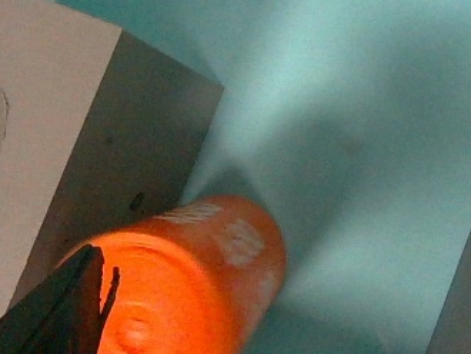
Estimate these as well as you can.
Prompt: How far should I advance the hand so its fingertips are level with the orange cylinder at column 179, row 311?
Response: 1.3 centimetres

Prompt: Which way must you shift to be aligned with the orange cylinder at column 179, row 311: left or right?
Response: left

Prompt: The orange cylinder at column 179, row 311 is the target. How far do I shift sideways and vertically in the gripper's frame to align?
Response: 2.7 centimetres to the left and 3.1 centimetres down

